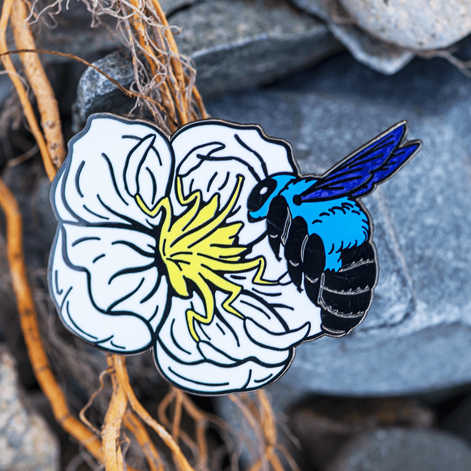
Guess how far the gray rock seen at [371, 49] is from the lens.
Approx. 10.4cm
Can I get the width of the enamel pin seen at [212, 247]?
Approx. 4.2cm
What is the distance between the camera and the enamel pin seen at [212, 247]?
Approx. 8.2cm
Checking: how far is the gray rock seen at [371, 49] from the enamel pin seen at [212, 247]?
Approx. 4.7cm
